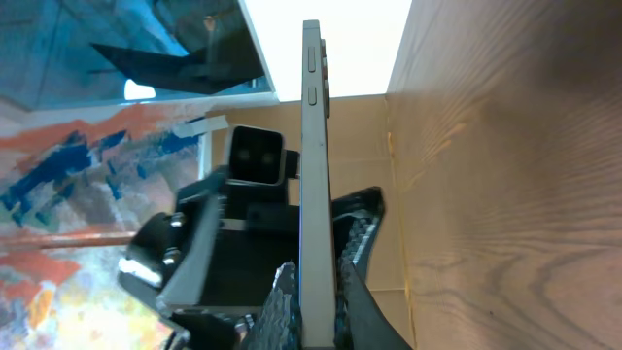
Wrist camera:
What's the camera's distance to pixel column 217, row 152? 106.9cm from the camera.
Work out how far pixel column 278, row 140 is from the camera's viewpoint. Its depth is about 23.7cm.
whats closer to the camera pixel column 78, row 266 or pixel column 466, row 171 Pixel column 466, row 171 is the nearer one.
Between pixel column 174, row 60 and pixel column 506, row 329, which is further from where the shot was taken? Pixel column 174, row 60 is further.
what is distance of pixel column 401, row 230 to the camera Roughly 89.6cm.
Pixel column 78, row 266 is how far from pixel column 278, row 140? Just about 115.5cm.
